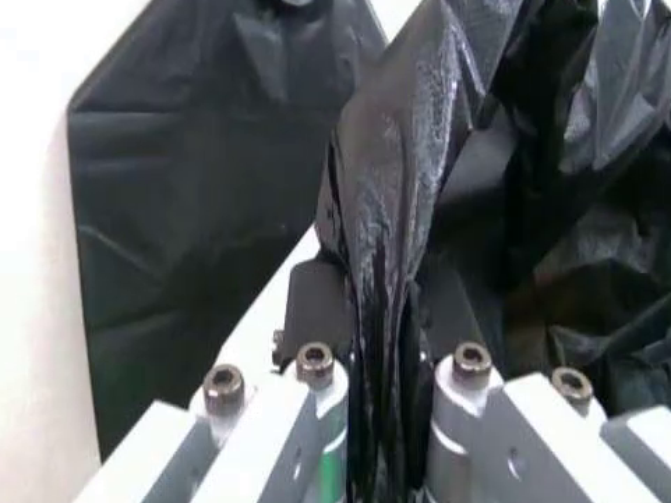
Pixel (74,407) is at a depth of 0.355 meters.
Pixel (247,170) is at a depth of 0.359 meters.
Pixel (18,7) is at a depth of 0.269 meters.
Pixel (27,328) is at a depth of 0.319 meters.
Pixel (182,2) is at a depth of 0.307 meters.
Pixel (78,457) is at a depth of 0.367 meters.
